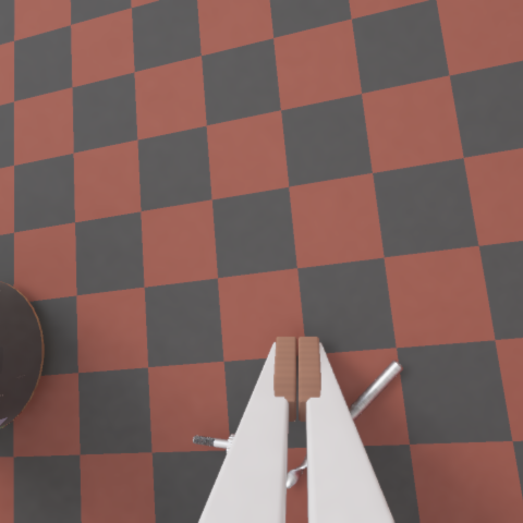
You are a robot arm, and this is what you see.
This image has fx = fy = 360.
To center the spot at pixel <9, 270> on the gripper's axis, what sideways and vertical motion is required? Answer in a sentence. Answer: Centering the claw on the spot at pixel <9, 270> means moving it 13 centimetres to the left and 1 centimetre up.
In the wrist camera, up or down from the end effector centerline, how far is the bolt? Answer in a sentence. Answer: In the tool frame, the up-or-down offset from the tool line to the bolt is 3 centimetres down.
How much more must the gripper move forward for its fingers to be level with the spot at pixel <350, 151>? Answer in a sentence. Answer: The remaining forward travel before the fingers are even with the spot at pixel <350, 151> is 4 centimetres.
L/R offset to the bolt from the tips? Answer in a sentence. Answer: The off-center distance of the bolt from the gripper centerline is 3 centimetres to the left.
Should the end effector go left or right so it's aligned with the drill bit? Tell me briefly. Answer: The drill bit is positioned to the gripper's right.
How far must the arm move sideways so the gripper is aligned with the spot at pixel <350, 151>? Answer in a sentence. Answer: Centering the tool tip on the spot at pixel <350, 151> calls for a sideways translation of 2 centimetres to the right.
